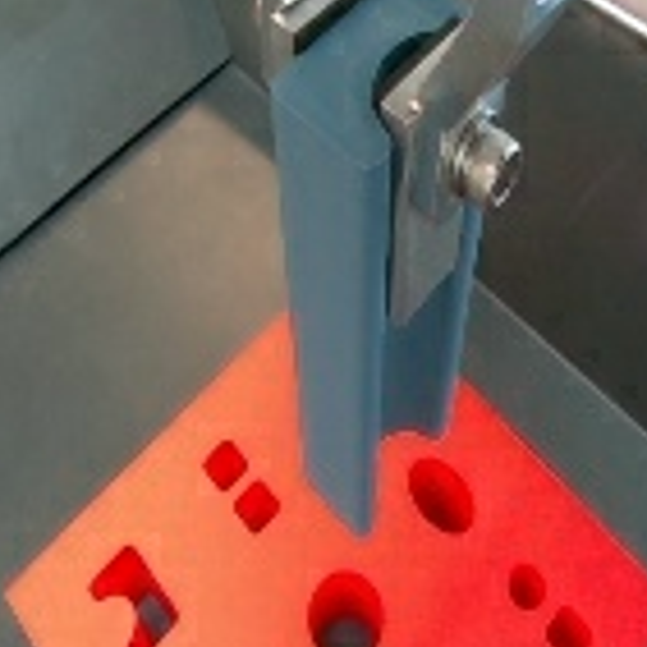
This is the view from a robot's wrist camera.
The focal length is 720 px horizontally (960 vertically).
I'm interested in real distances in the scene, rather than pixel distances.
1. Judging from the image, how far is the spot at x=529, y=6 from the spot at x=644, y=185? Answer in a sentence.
distance from the spot at x=529, y=6 to the spot at x=644, y=185 is roughly 304 mm
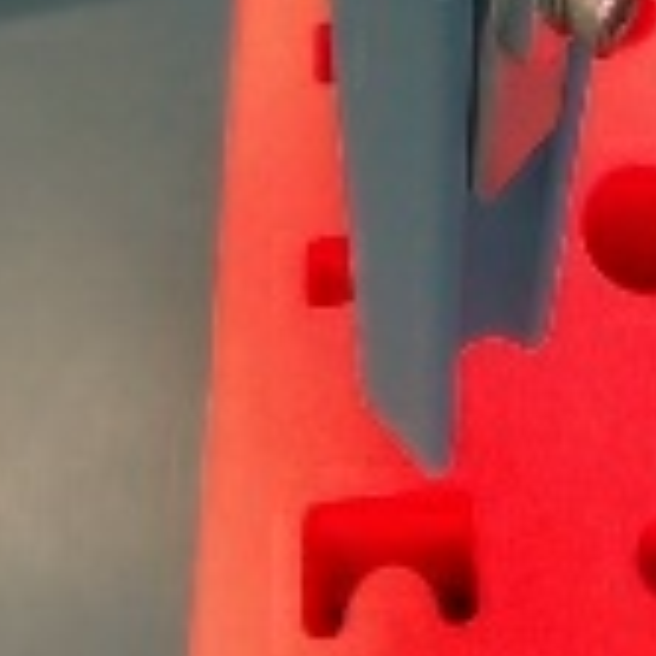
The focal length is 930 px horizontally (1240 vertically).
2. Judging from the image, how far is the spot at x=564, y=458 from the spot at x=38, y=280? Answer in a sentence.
distance from the spot at x=564, y=458 to the spot at x=38, y=280 is roughly 204 mm
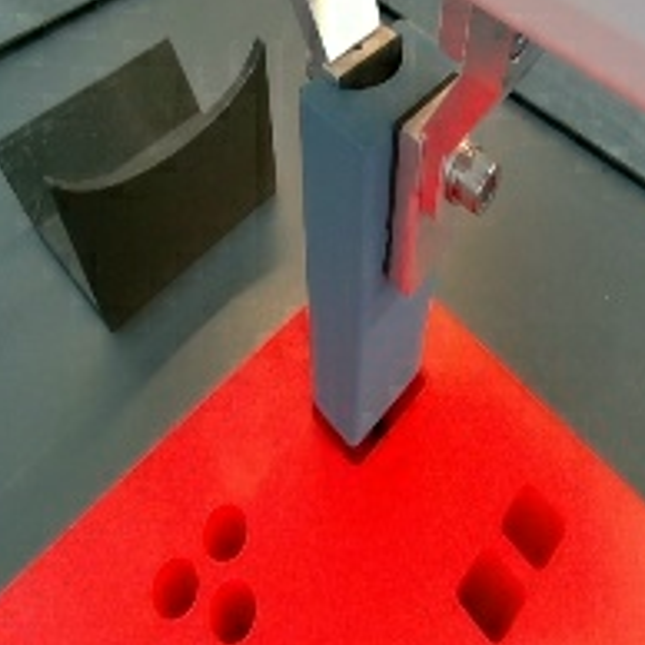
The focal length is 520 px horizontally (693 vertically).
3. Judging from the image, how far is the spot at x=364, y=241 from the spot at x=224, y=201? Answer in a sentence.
distance from the spot at x=364, y=241 to the spot at x=224, y=201 is roughly 183 mm
